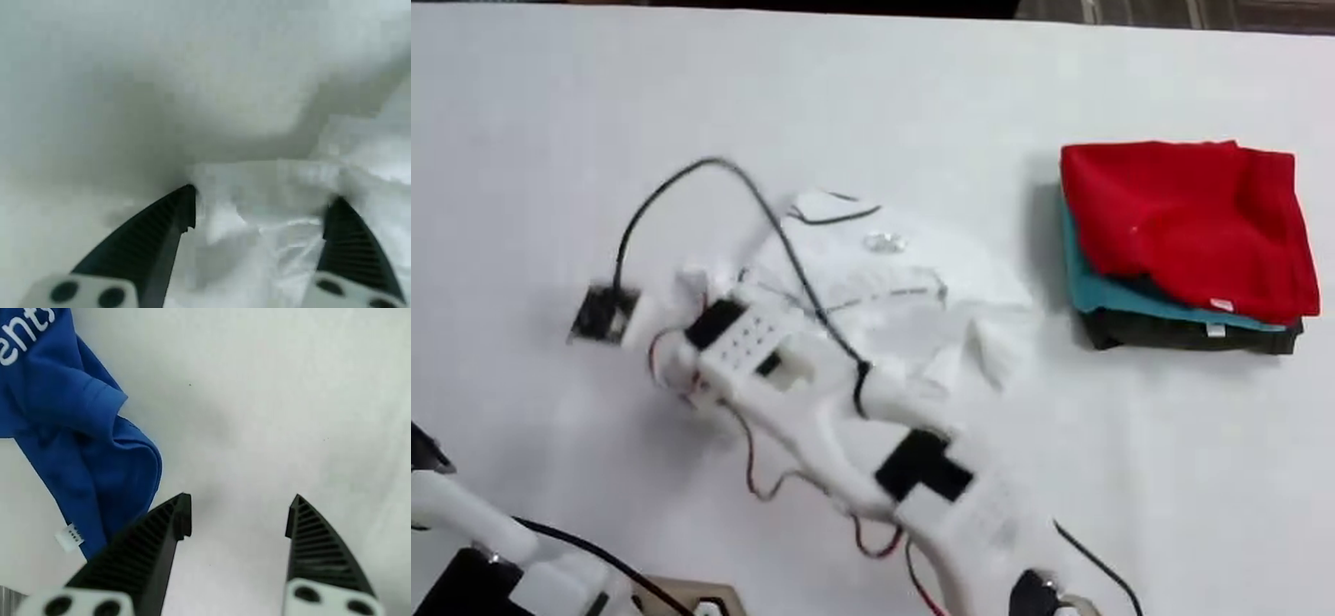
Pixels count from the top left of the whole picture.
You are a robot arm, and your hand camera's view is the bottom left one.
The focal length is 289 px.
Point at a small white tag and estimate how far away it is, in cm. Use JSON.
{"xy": [69, 536], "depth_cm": 17.1}
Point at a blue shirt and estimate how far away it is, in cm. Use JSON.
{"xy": [77, 423], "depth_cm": 13.7}
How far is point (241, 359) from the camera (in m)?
0.15
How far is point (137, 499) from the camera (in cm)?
18.1
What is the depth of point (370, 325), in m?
0.14
